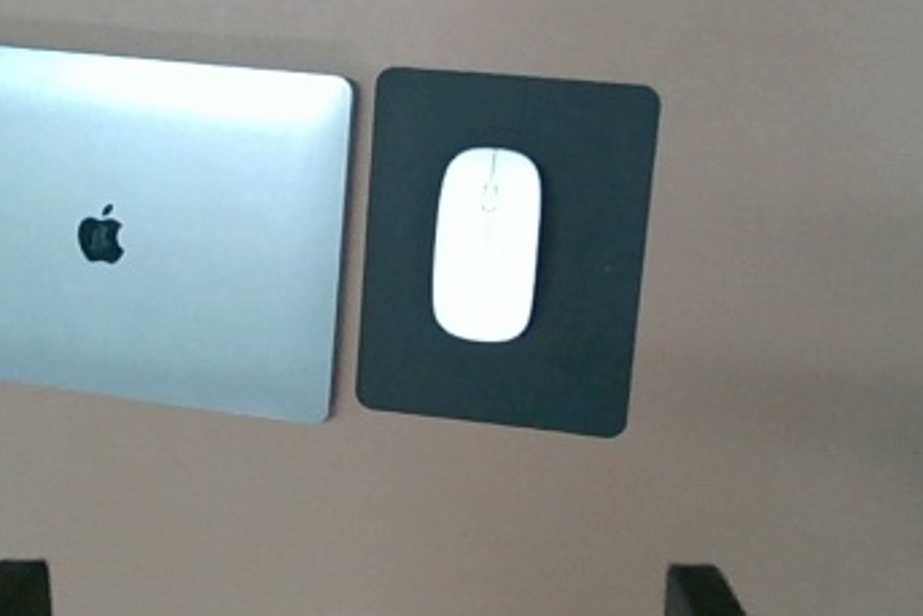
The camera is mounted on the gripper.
In this frame rotated by 180 degrees, is the laptop to the right or left of the white mouse? right
Which way would a fan aimed from the laptop at the white mouse push the air, right or left as seen by the camera? right
If the white mouse and the laptop were moved into a crowded drawer, which would need the smaller clear patch, the white mouse or the laptop? the white mouse
